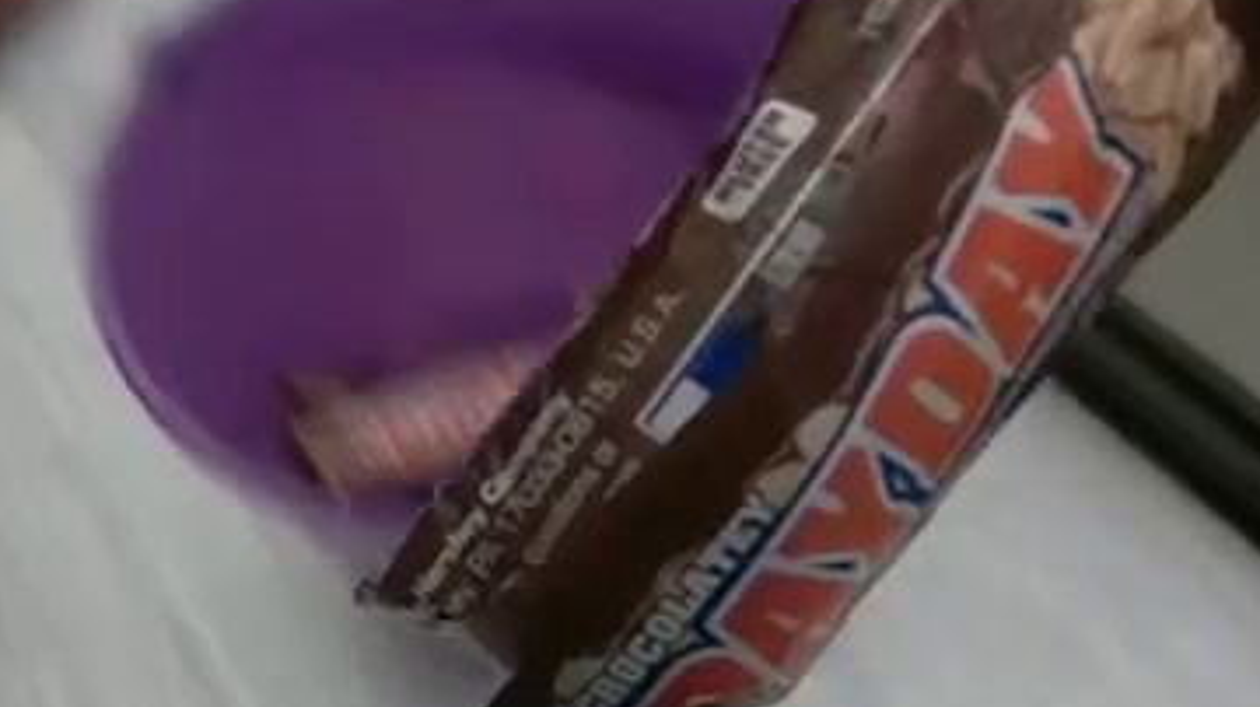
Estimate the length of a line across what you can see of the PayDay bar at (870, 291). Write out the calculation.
Actual span ≈ 2.7 cm
Edge pixels: (720, 159), (1009, 414)
Span in pixels = √((1009 - 720)² + (414 - 159)²) = 385 px
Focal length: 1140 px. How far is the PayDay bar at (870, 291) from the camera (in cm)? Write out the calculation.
Distance = focal length · actual span / span in pixels = 1140 · 2.7 / 385 = 8.0 cm
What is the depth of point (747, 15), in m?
0.219
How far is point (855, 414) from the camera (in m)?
0.078
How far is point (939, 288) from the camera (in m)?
0.075
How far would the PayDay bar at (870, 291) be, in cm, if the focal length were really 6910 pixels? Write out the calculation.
Distance = focal length · actual span / span in pixels = 6910 · 2.7 / 385 = 48.5 cm
